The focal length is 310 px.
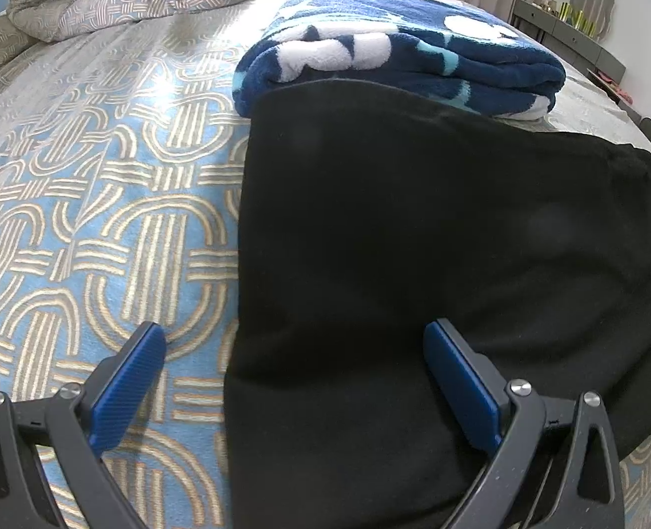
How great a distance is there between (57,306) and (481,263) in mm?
200

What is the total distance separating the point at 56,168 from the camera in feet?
0.487

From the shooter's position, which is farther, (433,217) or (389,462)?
(433,217)

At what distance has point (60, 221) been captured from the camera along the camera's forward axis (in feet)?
0.426

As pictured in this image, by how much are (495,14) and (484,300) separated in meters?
2.597

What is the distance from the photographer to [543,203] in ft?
0.454

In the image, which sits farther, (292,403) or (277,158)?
(277,158)

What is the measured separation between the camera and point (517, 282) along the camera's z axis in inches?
4.94

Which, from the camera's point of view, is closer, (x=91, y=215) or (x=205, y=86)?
(x=91, y=215)

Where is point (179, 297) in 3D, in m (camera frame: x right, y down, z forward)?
(-0.060, 0.015, 0.117)

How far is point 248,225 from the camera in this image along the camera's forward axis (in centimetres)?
11.9

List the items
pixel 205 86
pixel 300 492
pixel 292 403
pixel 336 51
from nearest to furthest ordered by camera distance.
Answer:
pixel 300 492 → pixel 292 403 → pixel 336 51 → pixel 205 86

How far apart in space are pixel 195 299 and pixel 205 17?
0.474m

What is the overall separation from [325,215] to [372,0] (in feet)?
0.935

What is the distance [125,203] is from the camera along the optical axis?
0.444 feet

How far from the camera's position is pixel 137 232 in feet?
0.424

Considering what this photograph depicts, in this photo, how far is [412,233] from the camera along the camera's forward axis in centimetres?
11.9

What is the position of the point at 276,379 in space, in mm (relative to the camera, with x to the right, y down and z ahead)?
(-16, 41, 102)

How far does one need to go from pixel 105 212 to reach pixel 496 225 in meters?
0.199

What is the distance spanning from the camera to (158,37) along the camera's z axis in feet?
0.919

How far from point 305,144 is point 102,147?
160mm

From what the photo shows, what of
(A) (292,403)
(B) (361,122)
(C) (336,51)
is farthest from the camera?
(C) (336,51)

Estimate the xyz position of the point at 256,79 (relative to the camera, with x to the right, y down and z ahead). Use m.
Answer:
(-0.036, -0.101, 0.142)
